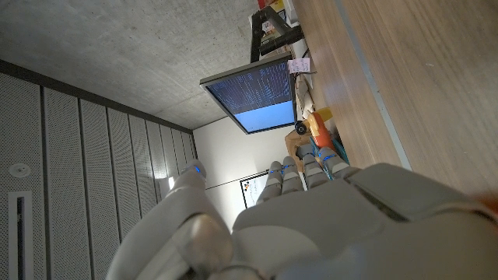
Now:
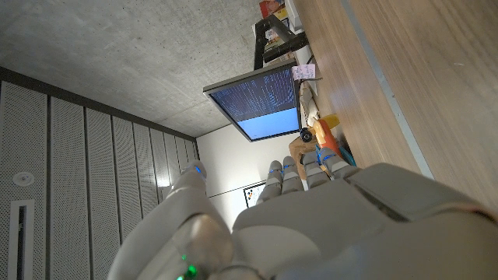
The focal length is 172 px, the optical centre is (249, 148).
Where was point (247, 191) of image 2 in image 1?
[244, 183]
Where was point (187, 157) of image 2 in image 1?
[184, 150]
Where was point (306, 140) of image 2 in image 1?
[301, 132]
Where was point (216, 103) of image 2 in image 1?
[213, 96]
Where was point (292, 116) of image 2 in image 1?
[287, 109]
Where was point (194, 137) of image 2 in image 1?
[191, 129]
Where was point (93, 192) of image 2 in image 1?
[91, 184]
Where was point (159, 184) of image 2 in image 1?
[157, 178]
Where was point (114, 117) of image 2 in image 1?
[109, 109]
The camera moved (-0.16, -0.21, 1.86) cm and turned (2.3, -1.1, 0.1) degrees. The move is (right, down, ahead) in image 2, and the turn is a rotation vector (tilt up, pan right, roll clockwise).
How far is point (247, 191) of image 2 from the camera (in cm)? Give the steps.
In image 1: (244, 183)
Lens distortion: small
With the camera's turn undone = (244, 183) rotated by (-2.3, 1.1, -0.1) degrees = (247, 190)
Parallax in y = 190 − 191 = -1 px, too small to triangulate
Depth by eye ≈ 201.7 cm
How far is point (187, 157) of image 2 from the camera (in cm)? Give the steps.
In image 1: (184, 150)
Lens distortion: small
With the camera's turn undone = (184, 150) rotated by (-2.3, 1.1, -0.1) degrees = (188, 157)
Parallax in x = 188 − 187 = 1 px, too small to triangulate
Depth by eye ≈ 225.3 cm
